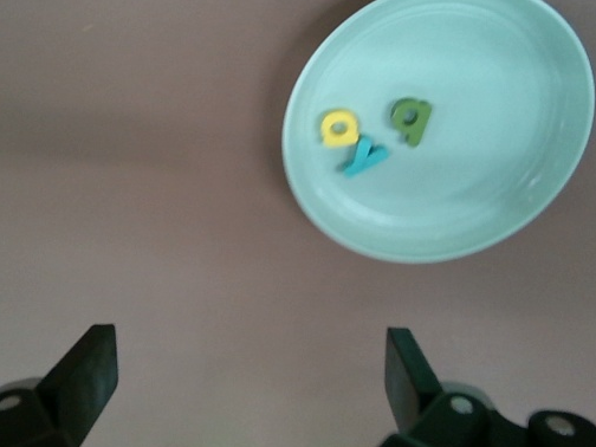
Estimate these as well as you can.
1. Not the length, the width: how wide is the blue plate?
19.7 cm.
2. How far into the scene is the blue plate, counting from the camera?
28.9 cm.
